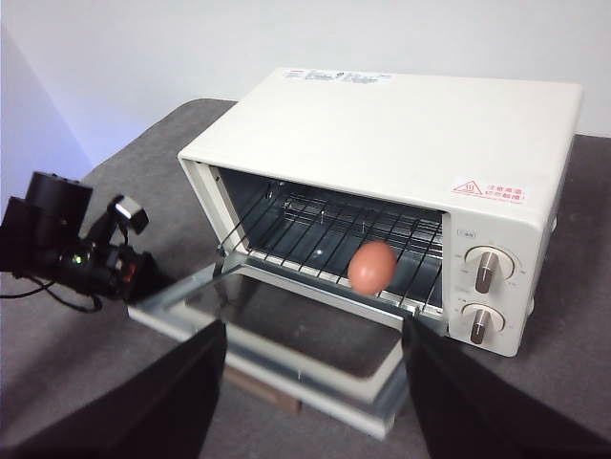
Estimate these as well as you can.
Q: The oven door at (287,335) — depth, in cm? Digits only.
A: 50.9
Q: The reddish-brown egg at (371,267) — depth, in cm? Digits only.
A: 42.8
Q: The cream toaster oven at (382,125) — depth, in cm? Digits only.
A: 42.4
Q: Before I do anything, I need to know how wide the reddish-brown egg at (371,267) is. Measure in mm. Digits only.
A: 44
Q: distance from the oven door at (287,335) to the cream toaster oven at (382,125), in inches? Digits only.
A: 10.3
